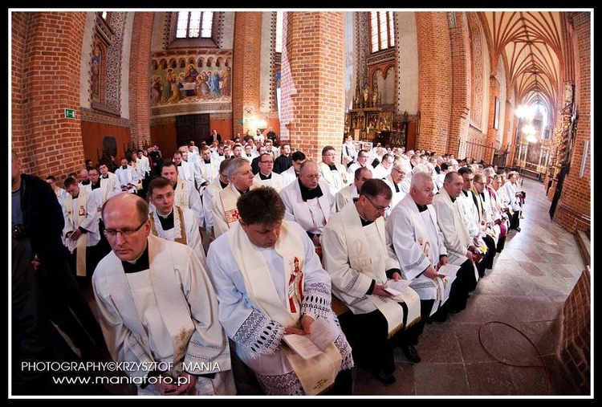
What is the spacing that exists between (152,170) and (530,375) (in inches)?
452

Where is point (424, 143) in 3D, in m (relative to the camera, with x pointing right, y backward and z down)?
(5.49, -12.33, -2.68)

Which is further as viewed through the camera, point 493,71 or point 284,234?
point 493,71

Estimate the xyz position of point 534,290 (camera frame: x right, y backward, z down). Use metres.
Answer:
(3.14, -3.71, 1.16)

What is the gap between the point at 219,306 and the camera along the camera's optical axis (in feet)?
6.08

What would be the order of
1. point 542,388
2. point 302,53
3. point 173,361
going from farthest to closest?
point 302,53 > point 542,388 > point 173,361

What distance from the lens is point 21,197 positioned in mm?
2033

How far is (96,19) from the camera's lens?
8.40m

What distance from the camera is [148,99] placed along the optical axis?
1373cm

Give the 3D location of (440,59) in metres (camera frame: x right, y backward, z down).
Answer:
(5.70, -11.33, -5.88)

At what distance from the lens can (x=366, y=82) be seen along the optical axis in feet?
56.2

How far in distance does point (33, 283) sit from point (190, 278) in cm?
73

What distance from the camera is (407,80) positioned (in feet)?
48.2

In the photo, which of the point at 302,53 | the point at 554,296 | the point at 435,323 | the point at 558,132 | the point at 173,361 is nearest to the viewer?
the point at 173,361

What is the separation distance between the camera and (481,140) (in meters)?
17.9

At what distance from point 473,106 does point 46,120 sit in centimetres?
1725

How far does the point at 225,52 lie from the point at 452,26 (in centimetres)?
1150

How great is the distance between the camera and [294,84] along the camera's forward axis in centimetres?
594

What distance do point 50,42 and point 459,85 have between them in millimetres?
13356

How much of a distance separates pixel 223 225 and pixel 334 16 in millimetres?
5111

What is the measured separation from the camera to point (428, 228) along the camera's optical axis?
300 centimetres

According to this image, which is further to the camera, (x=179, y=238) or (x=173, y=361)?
(x=179, y=238)

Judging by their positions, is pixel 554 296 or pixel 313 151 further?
pixel 313 151
